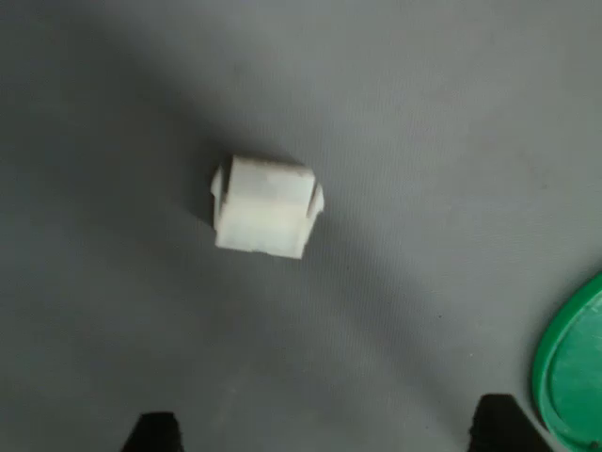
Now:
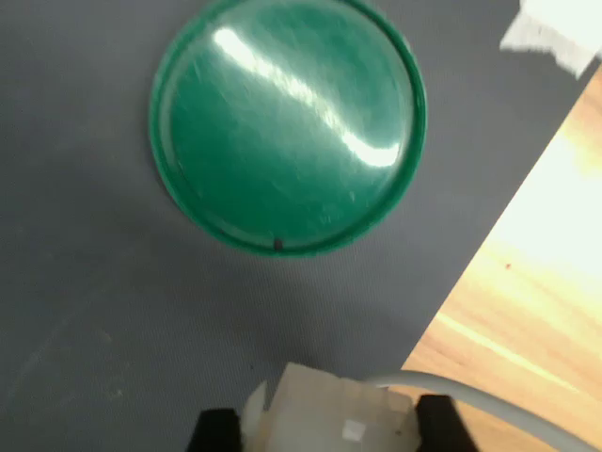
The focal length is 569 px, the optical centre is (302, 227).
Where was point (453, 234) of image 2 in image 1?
out of view
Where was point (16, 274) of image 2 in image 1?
[370, 434]
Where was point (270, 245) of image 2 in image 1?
[588, 443]
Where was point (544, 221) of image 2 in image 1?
out of view
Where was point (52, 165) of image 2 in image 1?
[439, 354]
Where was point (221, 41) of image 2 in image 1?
out of view
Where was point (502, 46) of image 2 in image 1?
out of view
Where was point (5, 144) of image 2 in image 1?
[406, 331]
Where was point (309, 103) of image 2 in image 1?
out of view
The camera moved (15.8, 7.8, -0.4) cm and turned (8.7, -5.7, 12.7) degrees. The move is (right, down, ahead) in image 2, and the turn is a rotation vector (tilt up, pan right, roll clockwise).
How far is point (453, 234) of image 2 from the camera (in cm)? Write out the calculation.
In image 1: out of view, so can't triangulate
Depth by eye ≈ 20.2 cm
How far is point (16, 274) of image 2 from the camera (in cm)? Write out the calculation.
In image 1: (370, 434)
Lens distortion: small
With the camera's turn undone = (370, 434) rotated by (-8.7, 5.7, -12.7) degrees = (493, 515)
Parallax in x = 493 - 16 = 477 px
Pixels from centre = 493 - 302 = 191 px
Depth = (focal length * move right - pixels from centre * move ahead) / parallax = (569 * 15.8 - 191 * (-0.4)) / 477 = (8990.2 - (-76.4)) / 477 = 9066.6 / 477 = 19.0 cm
